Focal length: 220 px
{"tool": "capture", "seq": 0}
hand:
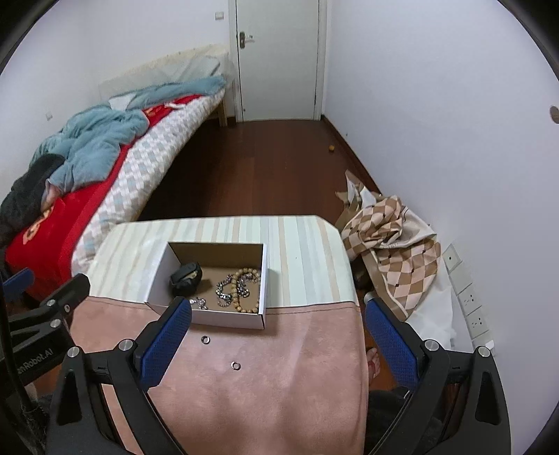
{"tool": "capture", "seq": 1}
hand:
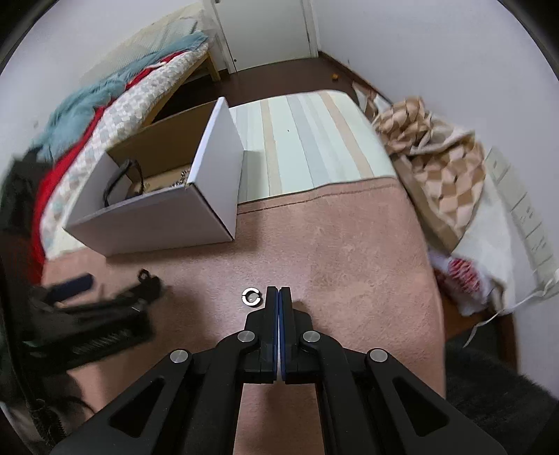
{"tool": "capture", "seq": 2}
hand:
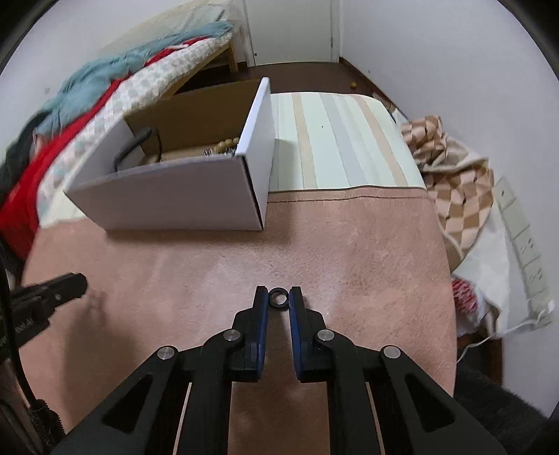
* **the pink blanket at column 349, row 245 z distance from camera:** 15 cm
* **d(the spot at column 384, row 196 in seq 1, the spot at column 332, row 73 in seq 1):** 175 cm
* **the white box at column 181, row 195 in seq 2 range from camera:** 13 cm
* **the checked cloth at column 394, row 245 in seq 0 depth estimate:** 69 cm
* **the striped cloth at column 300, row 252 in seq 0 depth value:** 42 cm
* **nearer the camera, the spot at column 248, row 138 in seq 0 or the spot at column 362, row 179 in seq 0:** The spot at column 362, row 179 in seq 0
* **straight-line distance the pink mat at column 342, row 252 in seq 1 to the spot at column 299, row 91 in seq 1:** 143 cm
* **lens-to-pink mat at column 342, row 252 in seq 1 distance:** 15 cm
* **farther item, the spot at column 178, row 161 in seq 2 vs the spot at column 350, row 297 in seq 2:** The spot at column 350, row 297 in seq 2
